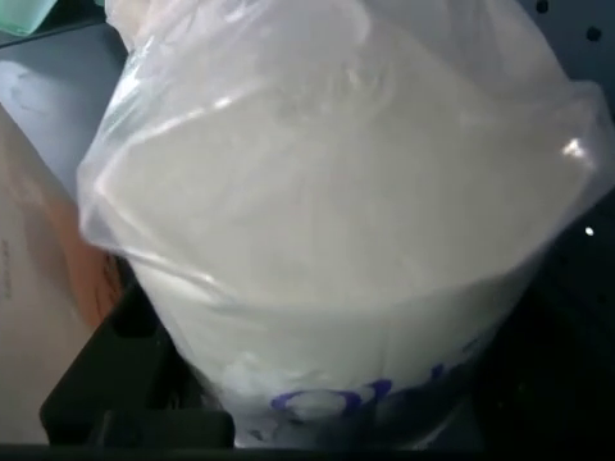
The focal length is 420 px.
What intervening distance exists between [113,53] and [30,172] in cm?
25.9

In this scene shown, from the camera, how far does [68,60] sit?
0.345 metres

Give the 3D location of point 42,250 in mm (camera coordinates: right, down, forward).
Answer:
(-86, 7, 132)

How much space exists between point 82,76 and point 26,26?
0.088 meters

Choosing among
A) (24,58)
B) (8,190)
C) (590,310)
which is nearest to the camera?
(8,190)

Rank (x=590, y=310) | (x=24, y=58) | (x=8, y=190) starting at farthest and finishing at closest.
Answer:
(x=24, y=58)
(x=590, y=310)
(x=8, y=190)

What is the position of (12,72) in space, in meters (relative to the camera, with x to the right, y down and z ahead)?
(-0.245, -0.132, 0.332)

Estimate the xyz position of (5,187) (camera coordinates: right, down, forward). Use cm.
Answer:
(-9.3, -1.3, 12.3)

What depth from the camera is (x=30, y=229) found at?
0.422ft

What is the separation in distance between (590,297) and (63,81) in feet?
1.298

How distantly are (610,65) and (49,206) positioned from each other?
237 mm

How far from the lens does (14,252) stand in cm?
11.4

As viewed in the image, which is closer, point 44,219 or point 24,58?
point 44,219

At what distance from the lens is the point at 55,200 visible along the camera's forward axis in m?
0.159

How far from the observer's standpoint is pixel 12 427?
0.291 ft

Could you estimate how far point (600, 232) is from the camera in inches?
8.19

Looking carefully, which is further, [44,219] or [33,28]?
[33,28]

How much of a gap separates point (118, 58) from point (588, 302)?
38.5cm

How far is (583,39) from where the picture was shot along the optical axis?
0.612 feet

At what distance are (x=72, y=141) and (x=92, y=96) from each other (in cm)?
5.2

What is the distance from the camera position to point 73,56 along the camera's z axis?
349mm

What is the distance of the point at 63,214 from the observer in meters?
0.163
